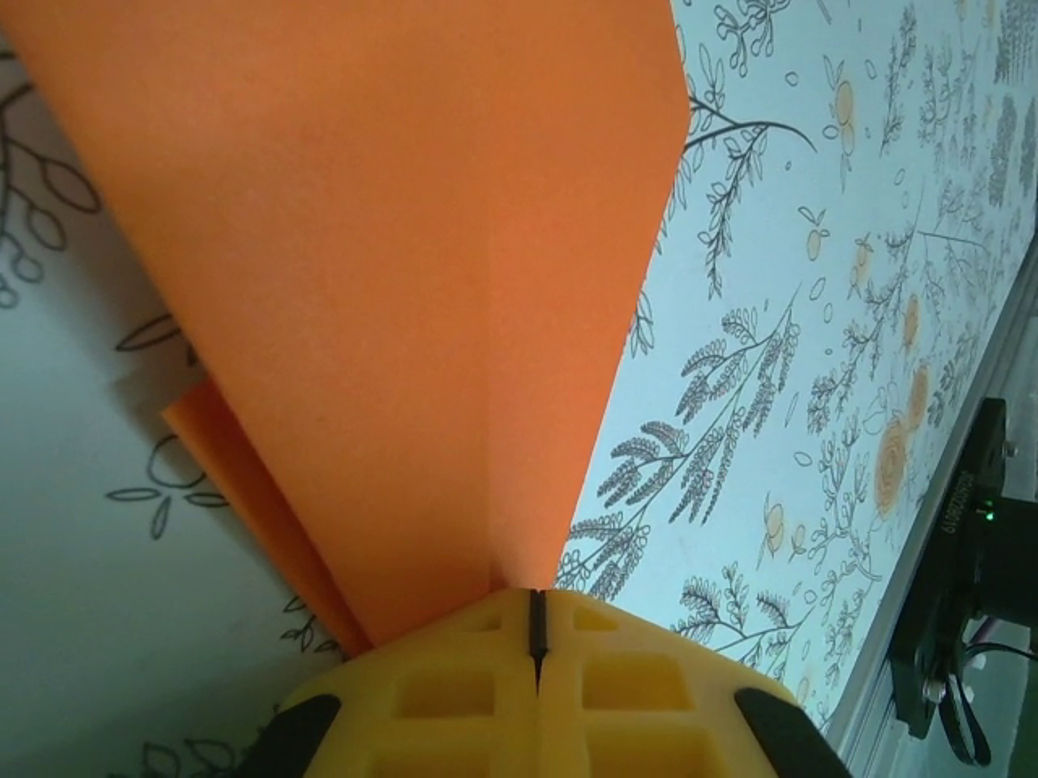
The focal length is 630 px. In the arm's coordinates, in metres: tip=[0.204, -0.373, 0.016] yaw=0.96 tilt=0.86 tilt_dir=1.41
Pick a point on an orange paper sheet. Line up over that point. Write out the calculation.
Orange paper sheet: at (386, 203)
Where the gripper would land: (514, 611)
Offset right in the image ≈ -0.027 m
Offset up in the image ≈ 0.057 m
Image right, in the arm's axes = (cos(yaw), sin(yaw)) = (cos(0.96), sin(0.96)) = (0.574, 0.819)
Image up, in the arm's axes = (-sin(yaw), cos(yaw)) = (-0.819, 0.574)
Move = offset right × image right + offset up × image up = -0.027 × (0.574, 0.819) + 0.057 × (-0.819, 0.574) = (-0.062, 0.011) m
Target = tip + move = (0.204, -0.373) + (-0.062, 0.011) = (0.142, -0.362) m
Length of the move = √((-0.062)² + 0.011²) = 0.063 m
Lined up before the move (within 0.02 m)? 0.063 ≥ 0.02, so no
